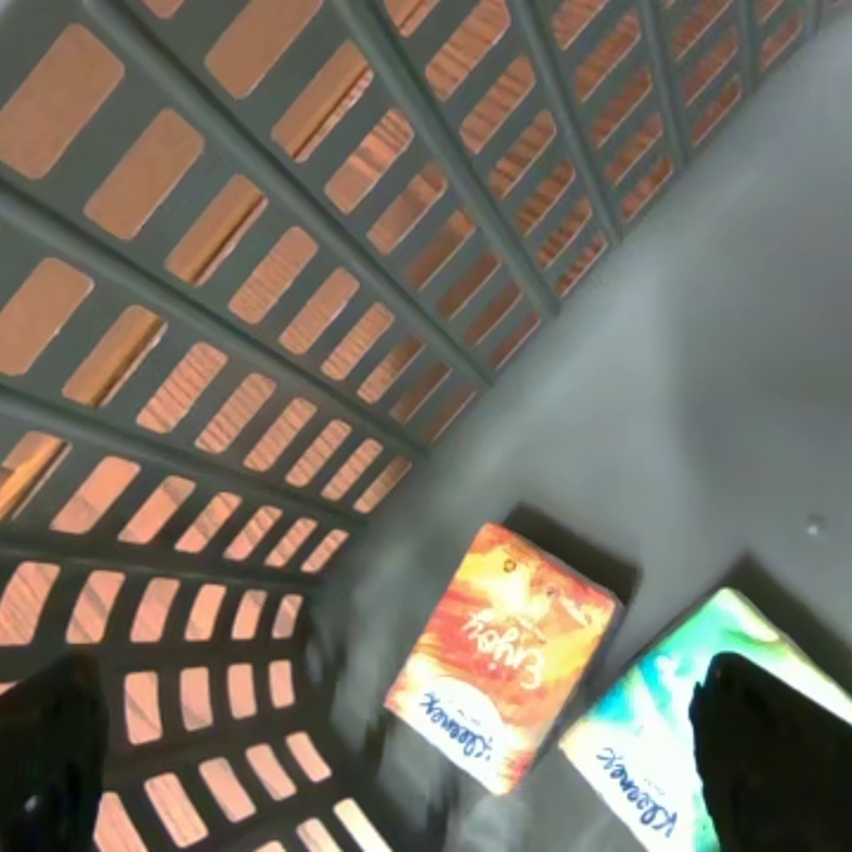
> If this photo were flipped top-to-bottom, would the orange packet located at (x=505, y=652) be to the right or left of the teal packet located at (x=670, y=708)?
left
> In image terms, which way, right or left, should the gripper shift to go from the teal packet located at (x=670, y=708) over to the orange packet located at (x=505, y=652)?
left
